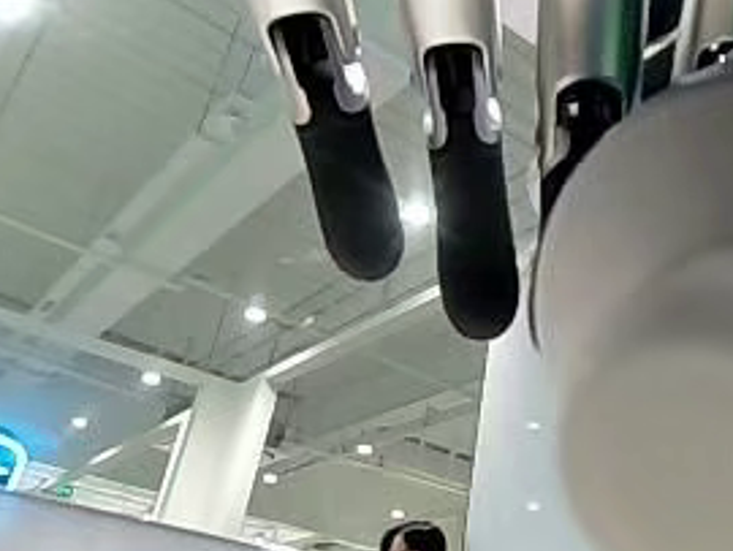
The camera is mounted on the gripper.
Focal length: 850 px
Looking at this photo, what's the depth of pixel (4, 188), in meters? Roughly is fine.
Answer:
about 0.57 meters
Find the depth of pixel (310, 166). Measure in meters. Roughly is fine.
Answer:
about 0.15 meters
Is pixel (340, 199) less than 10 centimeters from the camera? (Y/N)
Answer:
N
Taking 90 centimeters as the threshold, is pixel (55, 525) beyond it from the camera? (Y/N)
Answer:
N
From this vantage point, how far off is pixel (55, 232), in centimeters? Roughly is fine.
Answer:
about 58 centimeters
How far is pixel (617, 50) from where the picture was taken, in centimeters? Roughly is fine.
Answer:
about 13 centimeters
